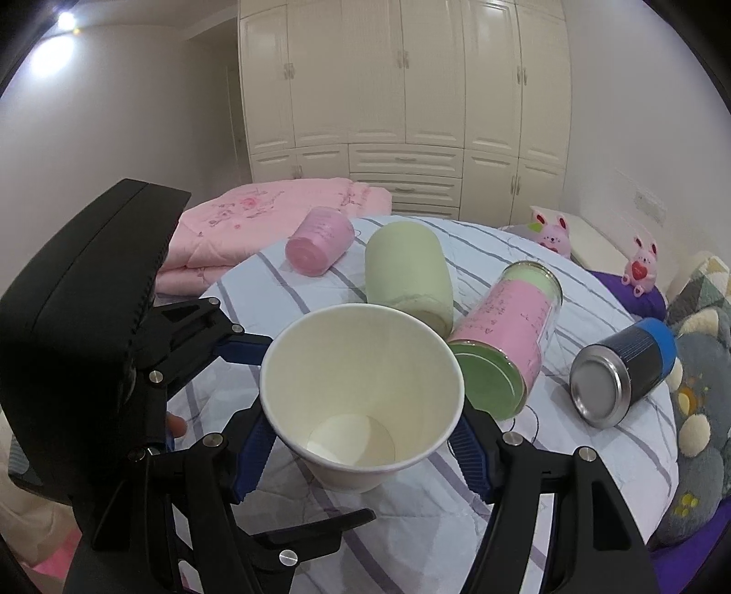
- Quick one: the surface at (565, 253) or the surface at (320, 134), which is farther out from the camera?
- the surface at (320, 134)
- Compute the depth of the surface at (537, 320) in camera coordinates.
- around 16.0 centimetres
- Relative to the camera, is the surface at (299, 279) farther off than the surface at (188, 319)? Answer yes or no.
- yes
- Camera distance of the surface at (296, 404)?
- around 12.2 centimetres
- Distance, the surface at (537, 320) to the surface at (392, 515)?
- around 14.9 centimetres
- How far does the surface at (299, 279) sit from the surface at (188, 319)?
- around 18.8 centimetres
